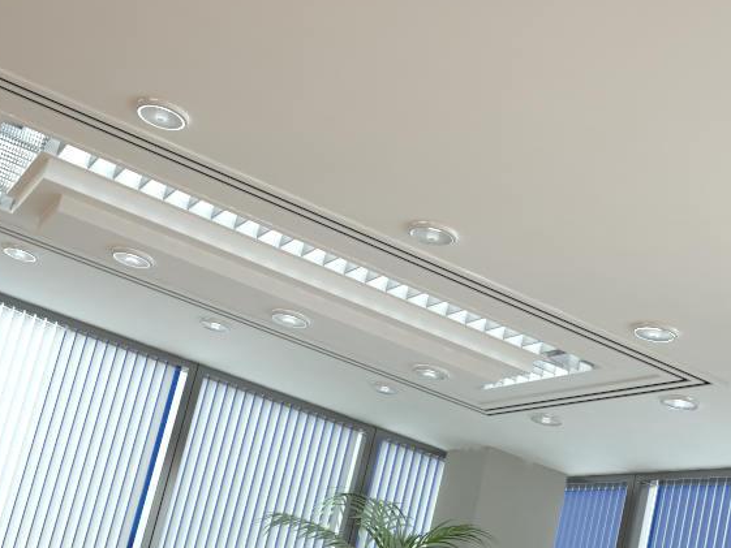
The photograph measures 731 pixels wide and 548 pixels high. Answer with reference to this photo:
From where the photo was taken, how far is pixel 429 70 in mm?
4017

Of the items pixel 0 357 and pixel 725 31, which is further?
pixel 0 357

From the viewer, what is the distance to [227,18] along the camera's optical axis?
399 centimetres

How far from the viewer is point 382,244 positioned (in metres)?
5.54

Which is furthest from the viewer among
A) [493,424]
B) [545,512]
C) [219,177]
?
[545,512]

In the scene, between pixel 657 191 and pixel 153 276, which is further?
pixel 153 276

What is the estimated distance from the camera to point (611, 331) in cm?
599

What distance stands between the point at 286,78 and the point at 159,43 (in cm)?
47

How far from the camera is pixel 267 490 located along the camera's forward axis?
8.91 m

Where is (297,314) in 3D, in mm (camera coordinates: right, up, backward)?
(-368, -220, -6274)

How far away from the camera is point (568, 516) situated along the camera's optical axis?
31.2 feet

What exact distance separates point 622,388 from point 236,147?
303cm

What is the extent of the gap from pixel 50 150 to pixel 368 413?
13.7ft

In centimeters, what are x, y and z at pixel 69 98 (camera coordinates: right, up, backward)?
(-123, 72, -483)

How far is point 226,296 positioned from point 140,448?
8.67ft

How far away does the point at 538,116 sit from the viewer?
4143 mm

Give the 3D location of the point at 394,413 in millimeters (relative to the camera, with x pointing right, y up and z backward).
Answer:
(222, -1064, -8777)

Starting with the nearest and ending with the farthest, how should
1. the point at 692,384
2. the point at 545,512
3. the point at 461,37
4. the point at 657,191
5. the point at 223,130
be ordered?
the point at 461,37 → the point at 657,191 → the point at 223,130 → the point at 692,384 → the point at 545,512

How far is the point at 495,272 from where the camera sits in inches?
220

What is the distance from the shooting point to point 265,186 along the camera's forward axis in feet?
17.1

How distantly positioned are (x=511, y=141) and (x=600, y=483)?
541 centimetres

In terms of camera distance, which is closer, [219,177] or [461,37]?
[461,37]

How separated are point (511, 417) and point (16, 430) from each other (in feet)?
11.6
